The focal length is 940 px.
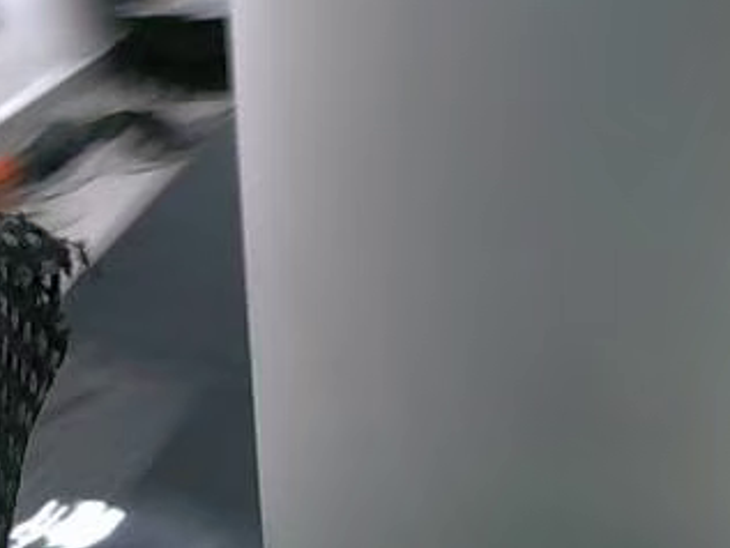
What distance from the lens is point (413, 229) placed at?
4.6 centimetres

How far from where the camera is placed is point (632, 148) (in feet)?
0.136

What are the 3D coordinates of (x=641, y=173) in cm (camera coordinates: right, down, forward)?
(1.2, -0.4, 4.2)

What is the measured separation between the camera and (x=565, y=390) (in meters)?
0.049

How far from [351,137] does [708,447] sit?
2.3 cm

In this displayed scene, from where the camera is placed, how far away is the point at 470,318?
0.157 feet

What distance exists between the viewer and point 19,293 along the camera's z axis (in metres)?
0.084

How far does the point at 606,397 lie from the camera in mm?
49

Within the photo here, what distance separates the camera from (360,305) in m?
0.050

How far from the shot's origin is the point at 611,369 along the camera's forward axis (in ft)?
0.157

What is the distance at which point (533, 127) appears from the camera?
1.62 inches

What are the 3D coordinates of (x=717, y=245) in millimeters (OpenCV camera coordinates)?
(15, -1, 44)

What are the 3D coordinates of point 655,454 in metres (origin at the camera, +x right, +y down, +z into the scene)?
(0.014, 0.009, 0.051)
